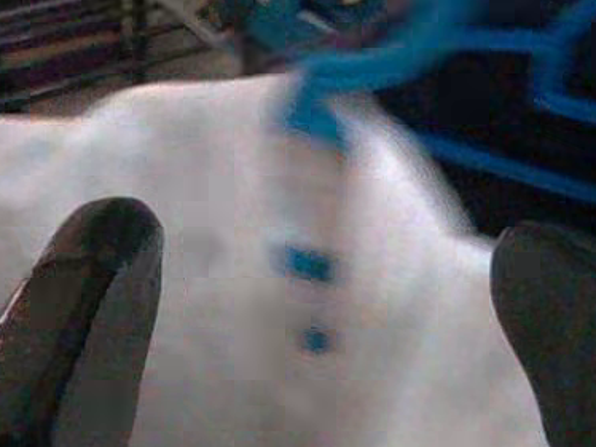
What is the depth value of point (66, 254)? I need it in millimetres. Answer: 76 mm
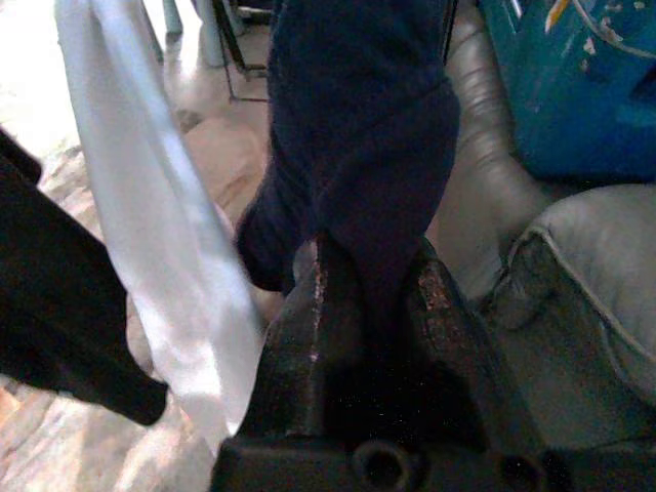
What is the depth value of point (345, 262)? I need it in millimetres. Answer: 68 mm
